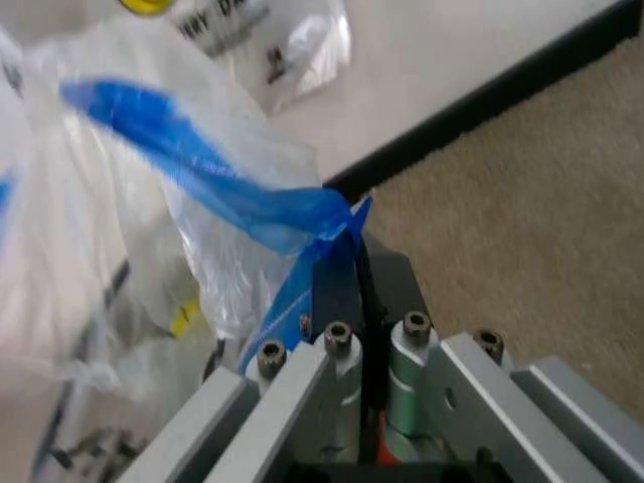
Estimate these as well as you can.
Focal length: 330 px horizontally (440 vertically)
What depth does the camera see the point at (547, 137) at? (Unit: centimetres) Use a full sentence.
The distance from the camera to the point at (547, 137) is 43.7 centimetres.
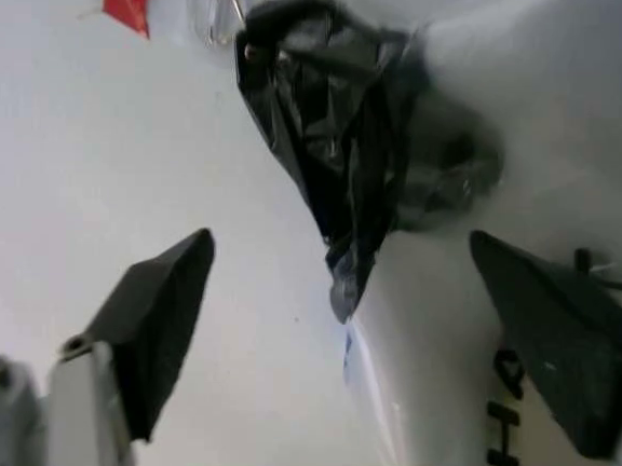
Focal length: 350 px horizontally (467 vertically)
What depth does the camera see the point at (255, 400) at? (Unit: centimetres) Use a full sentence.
The distance from the camera to the point at (255, 400) is 30.6 centimetres.
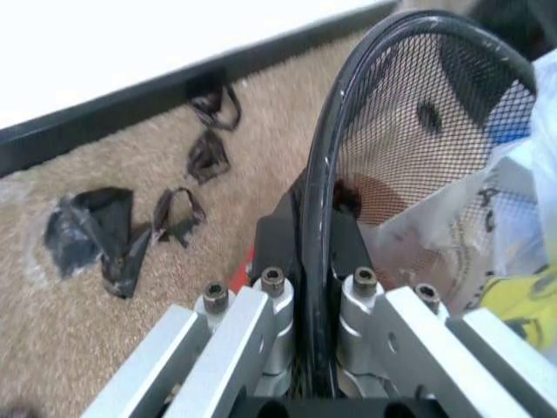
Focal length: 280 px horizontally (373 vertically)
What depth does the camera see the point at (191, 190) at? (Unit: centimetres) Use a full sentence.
The distance from the camera to the point at (191, 190) is 36.5 centimetres.
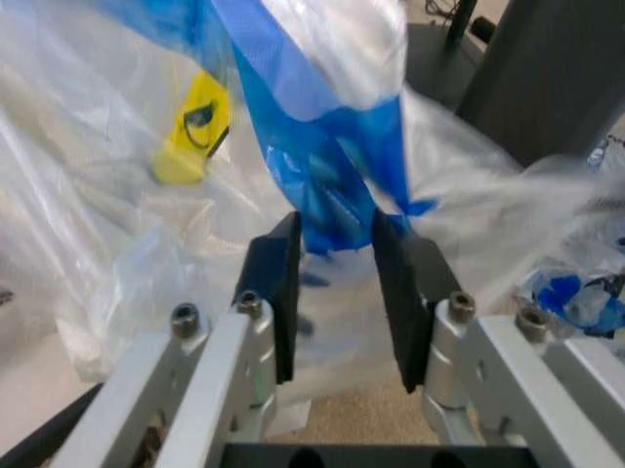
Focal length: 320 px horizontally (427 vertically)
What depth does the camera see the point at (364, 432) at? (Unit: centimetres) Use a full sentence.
The distance from the camera to the point at (364, 432) is 50.3 centimetres.
